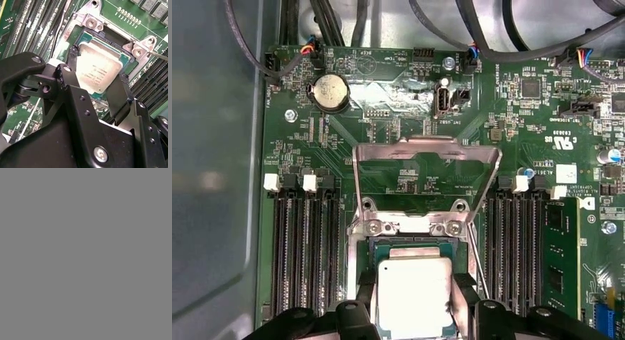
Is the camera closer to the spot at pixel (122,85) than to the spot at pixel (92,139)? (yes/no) No
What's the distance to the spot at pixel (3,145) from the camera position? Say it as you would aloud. Six centimetres
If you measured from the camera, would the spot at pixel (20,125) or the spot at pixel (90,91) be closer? The spot at pixel (90,91)
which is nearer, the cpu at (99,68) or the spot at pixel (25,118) The cpu at (99,68)
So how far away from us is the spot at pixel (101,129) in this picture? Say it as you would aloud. Seven centimetres
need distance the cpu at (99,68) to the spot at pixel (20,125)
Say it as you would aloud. Thirteen centimetres
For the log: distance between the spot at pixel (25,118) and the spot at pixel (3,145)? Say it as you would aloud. Fifteen centimetres
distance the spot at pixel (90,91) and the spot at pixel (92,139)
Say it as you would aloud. Ten centimetres
